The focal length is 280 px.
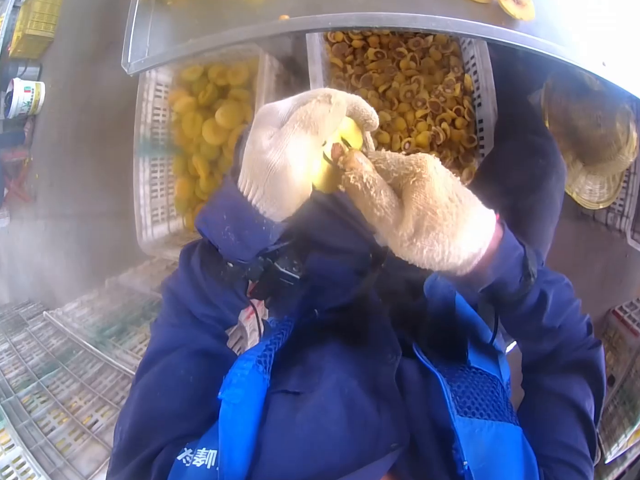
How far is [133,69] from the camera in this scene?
0.338 meters

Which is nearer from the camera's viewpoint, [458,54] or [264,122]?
[264,122]

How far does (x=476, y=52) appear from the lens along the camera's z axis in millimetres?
397

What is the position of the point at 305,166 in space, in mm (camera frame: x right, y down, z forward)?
(-10, -50, 188)

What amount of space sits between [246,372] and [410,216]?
0.183 meters

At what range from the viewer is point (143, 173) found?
0.613 meters

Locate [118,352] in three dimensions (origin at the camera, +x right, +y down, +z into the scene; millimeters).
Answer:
(-389, 233, 415)

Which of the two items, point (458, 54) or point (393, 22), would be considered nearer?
point (393, 22)

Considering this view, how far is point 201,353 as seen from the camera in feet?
0.851

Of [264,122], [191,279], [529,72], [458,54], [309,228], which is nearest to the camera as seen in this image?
[264,122]

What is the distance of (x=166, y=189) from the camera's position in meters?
0.721

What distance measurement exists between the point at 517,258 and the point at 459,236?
63 millimetres

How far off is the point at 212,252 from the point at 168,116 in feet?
2.051

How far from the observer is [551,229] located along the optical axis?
324mm

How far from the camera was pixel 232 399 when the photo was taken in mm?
187

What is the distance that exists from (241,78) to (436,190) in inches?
23.60

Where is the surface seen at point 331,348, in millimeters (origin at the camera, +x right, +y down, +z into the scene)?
(14, 114, 278)

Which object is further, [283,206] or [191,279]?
[191,279]

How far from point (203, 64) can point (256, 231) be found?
2.025ft

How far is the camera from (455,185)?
0.198m

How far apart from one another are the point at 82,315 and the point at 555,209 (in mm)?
1001

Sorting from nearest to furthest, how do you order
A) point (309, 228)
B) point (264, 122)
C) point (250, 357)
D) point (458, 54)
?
point (264, 122), point (250, 357), point (309, 228), point (458, 54)

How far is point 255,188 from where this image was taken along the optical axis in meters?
0.206
